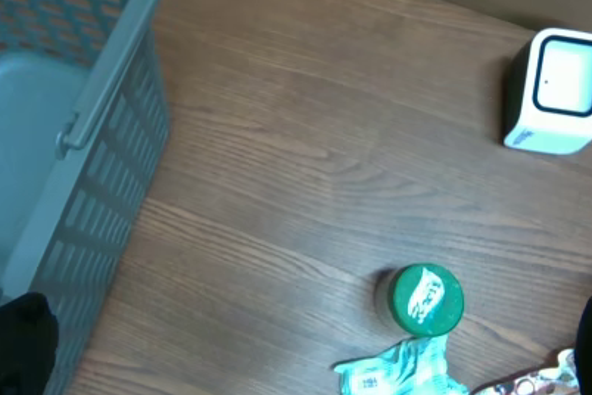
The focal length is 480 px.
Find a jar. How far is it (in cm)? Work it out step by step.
Position in the image: (418, 294)
Edges: (420, 264), (420, 336)
Apparent span = 336 − 264 = 72 px
True span ≈ 6.3 cm
Depth = focal length × true span ÷ apparent span = 480 × 6.3 ÷ 72 = 42.0 cm
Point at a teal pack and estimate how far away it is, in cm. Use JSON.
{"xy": [399, 385], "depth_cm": 46.7}
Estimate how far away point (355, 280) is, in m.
0.52
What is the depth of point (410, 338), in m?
0.50
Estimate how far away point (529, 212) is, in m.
0.55
